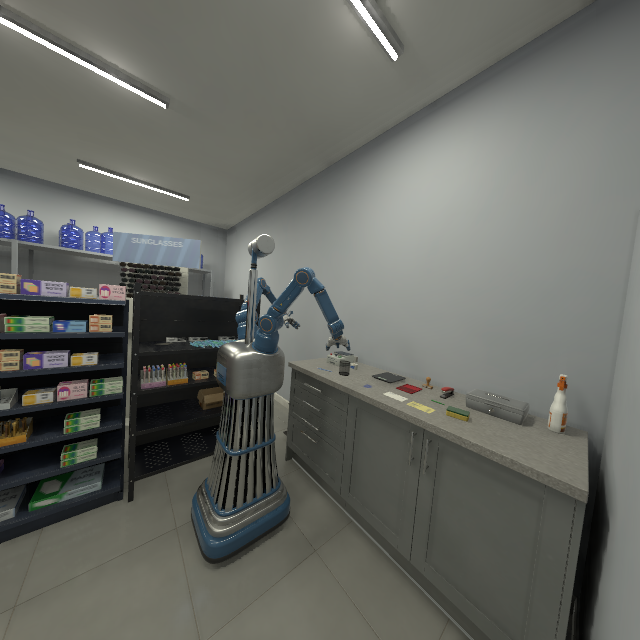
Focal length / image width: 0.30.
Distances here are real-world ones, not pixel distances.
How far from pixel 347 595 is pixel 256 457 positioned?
0.783 m

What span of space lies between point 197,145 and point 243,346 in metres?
2.414

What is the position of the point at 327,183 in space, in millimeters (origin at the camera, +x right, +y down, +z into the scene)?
(85, -1554, 2588)

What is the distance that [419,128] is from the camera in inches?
69.87

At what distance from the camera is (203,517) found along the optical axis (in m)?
1.286

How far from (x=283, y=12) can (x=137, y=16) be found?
864mm

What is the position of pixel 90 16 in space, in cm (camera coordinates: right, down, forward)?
(-134.9, -178.4, 133.6)

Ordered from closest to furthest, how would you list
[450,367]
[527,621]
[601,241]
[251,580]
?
[527,621] < [601,241] < [251,580] < [450,367]

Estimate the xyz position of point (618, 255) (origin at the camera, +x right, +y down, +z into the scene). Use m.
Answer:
(1.365, -0.295, 1.040)

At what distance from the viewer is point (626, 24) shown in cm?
103.8

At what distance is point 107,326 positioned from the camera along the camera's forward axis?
4.614ft

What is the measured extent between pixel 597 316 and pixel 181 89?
10.017ft

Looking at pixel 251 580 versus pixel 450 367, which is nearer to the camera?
pixel 251 580

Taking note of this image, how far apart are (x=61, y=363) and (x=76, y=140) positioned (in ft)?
9.032

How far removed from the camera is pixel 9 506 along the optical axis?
1.259 meters

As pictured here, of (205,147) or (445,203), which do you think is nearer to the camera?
(445,203)

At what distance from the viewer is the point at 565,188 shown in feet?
3.844

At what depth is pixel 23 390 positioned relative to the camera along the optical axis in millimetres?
1403

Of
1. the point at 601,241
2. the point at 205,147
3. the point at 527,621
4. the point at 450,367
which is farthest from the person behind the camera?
the point at 205,147

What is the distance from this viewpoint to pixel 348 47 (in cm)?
139.0

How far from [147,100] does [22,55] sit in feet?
2.360

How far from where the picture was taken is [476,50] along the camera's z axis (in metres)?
1.354
